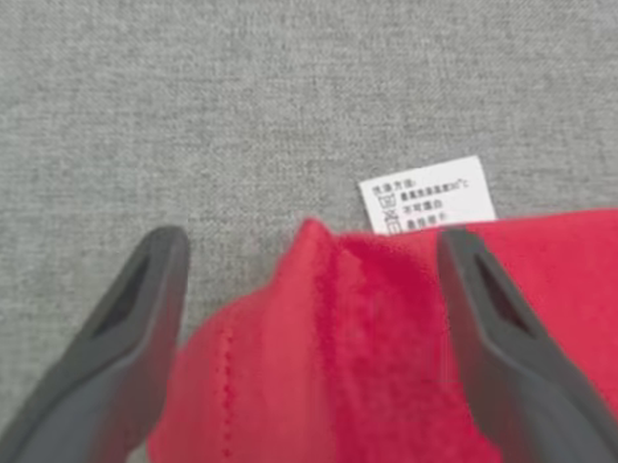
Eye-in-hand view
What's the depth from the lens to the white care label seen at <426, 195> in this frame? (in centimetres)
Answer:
approximately 13 centimetres
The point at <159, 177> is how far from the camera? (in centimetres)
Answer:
approximately 13 centimetres
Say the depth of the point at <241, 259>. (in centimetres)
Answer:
approximately 13 centimetres
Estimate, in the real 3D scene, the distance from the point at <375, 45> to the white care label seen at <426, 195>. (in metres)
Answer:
approximately 0.04 metres
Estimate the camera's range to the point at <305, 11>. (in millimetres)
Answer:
approximately 149 millimetres
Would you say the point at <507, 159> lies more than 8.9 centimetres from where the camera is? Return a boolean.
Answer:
true
